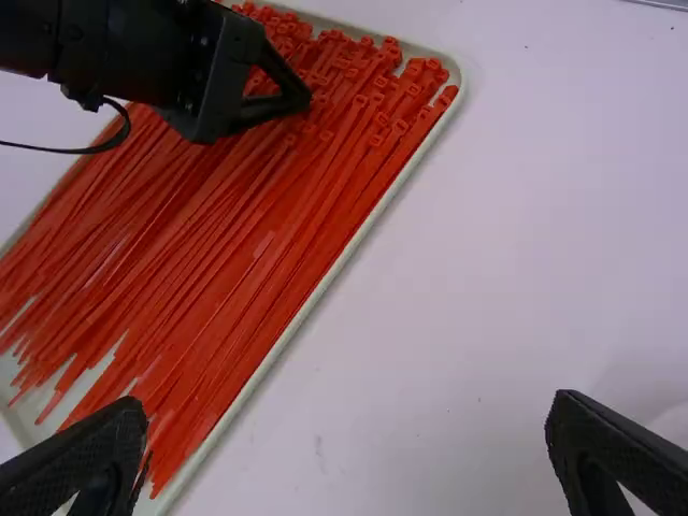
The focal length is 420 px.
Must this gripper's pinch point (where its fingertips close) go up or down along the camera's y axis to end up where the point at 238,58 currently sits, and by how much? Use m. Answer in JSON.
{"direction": "up", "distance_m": 0.135}

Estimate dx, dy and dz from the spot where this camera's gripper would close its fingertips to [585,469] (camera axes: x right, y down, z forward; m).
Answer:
(0.046, 0.006, -0.013)

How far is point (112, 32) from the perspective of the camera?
7.34 inches

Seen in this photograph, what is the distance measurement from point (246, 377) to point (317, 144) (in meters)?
0.16

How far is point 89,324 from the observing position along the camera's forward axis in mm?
292

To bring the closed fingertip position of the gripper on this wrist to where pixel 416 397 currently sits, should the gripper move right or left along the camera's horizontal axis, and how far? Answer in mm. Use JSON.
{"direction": "right", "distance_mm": 37}

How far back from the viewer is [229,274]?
276mm

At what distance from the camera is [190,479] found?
0.24 meters

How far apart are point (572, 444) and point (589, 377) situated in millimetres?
143

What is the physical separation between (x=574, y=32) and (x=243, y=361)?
30.7cm

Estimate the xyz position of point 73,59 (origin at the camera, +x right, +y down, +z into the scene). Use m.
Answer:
(-0.119, -0.089, 0.183)

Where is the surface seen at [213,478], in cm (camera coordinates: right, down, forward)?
(-7.5, 12.3, 23.9)

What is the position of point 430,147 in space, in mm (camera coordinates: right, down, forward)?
(57, -77, 280)

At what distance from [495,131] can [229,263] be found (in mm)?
194

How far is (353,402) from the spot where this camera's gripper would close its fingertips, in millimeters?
145

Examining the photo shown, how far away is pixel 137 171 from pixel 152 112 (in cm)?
5.6

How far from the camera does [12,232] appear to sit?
35.7cm

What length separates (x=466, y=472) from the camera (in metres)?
0.21

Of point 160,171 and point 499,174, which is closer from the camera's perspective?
point 499,174

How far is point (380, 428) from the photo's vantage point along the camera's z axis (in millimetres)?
225

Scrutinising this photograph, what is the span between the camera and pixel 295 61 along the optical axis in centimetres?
33.2

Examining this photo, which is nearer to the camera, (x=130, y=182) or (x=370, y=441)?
(x=370, y=441)

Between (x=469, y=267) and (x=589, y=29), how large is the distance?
0.19 metres

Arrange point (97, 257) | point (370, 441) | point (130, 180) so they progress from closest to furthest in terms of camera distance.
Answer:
point (370, 441) → point (97, 257) → point (130, 180)

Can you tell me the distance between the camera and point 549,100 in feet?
0.88

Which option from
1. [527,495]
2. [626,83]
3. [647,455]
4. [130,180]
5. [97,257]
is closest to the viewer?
[647,455]

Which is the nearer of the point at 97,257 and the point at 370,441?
the point at 370,441
